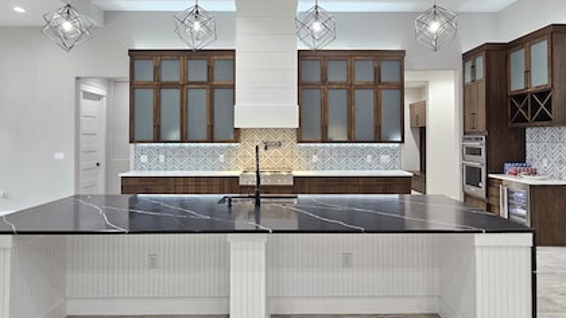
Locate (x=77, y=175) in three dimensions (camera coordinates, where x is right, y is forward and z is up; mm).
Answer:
(-3159, 6780, -248)

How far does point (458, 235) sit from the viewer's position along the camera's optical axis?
2734 millimetres

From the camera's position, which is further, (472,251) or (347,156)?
(347,156)

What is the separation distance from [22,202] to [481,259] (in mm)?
6751

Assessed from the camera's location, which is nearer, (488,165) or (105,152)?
(488,165)

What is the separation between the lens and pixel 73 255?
124 inches

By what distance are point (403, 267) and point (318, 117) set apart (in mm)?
3230

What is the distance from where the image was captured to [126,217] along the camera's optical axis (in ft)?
8.97

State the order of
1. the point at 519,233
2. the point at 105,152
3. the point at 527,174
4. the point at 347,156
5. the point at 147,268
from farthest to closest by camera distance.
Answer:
the point at 105,152 → the point at 347,156 → the point at 527,174 → the point at 147,268 → the point at 519,233

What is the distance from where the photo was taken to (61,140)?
6.73 metres

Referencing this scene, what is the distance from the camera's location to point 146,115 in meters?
6.06

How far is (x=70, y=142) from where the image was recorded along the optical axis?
6.71 metres

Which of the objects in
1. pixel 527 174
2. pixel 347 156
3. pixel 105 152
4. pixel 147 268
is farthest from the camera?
pixel 105 152

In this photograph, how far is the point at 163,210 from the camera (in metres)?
2.95

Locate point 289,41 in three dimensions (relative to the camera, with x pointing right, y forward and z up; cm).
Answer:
(8, 570, 158)

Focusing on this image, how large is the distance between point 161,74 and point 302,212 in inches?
153

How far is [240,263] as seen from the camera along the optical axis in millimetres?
2591

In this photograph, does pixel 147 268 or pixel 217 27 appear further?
pixel 217 27

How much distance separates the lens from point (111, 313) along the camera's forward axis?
10.5ft

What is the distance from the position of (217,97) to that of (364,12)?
2553 millimetres

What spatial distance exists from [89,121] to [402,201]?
556 centimetres

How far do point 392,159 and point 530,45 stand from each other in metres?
2.32

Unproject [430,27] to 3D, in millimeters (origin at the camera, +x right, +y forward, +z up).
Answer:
(1040, 2984, 927)
